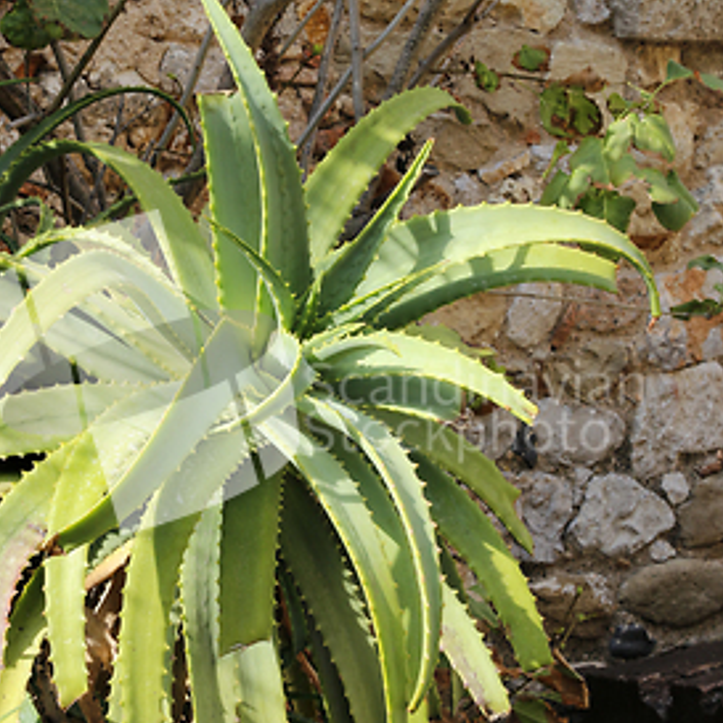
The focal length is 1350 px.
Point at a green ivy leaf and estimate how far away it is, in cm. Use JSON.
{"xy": [54, 11], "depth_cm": 162.1}
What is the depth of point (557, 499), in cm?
226.5
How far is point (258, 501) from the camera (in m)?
1.181
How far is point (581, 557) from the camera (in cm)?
228.2
